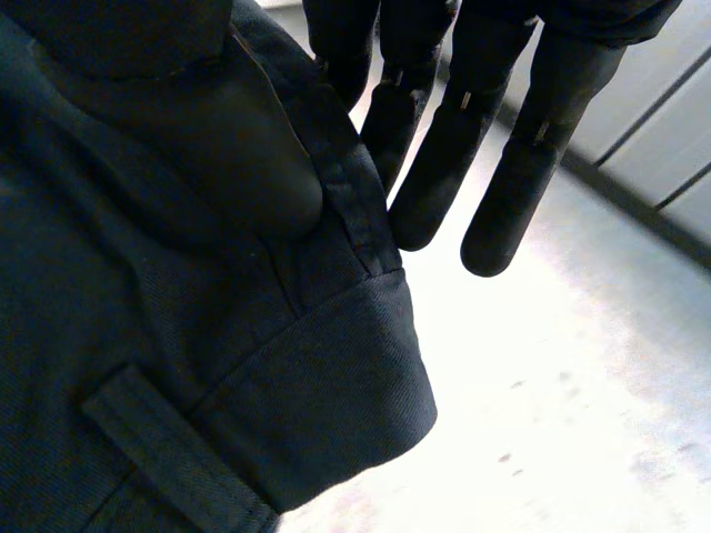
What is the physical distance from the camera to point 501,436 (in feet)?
2.125

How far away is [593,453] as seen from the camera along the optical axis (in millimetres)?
688

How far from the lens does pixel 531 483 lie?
612 millimetres

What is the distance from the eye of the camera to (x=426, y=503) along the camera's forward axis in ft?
1.767

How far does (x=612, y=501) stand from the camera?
0.638 meters

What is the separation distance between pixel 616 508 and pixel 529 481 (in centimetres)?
14.5

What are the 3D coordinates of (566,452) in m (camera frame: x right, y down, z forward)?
(0.331, 0.293, 0.669)

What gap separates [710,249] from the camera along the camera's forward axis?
1.329 meters

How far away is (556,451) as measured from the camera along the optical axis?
2.184ft

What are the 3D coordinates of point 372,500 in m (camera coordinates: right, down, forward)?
(0.025, 0.283, 0.518)

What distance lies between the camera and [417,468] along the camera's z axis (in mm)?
565

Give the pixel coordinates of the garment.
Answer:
(168,334)
